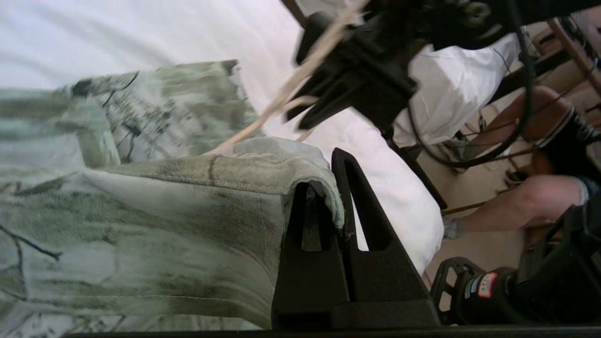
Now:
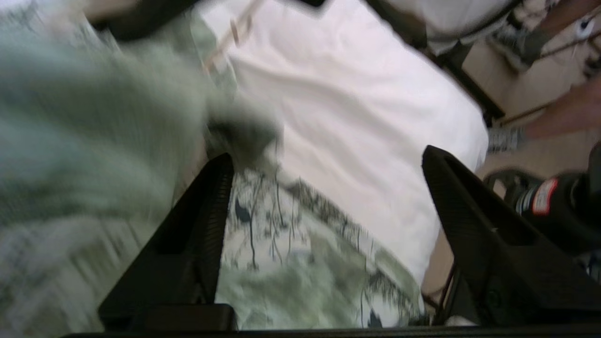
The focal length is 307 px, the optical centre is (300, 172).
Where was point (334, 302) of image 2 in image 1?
out of view
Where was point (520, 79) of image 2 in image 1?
[459, 179]
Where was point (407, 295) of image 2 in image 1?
out of view
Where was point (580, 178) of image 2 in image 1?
[512, 274]
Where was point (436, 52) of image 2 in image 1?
[400, 146]
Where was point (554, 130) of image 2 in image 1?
[485, 227]
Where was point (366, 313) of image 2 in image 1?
out of view
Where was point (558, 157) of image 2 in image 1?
[486, 250]
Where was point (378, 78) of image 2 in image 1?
[372, 172]
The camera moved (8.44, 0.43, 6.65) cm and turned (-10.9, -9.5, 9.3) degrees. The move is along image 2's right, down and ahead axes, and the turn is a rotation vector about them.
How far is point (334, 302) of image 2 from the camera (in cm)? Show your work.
Same point in image 1: out of view, so can't triangulate
Depth by eye ≈ 30.7 cm
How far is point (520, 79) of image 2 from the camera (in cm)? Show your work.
Same point in image 1: (459, 179)
Lens distortion: small
With the camera's turn undone = (459, 179) rotated by (10.9, 9.5, -9.3) degrees = (529, 84)
Disparity in x = 529 − 520 = 9 px, too small to triangulate
Depth by eye ≈ 140.2 cm
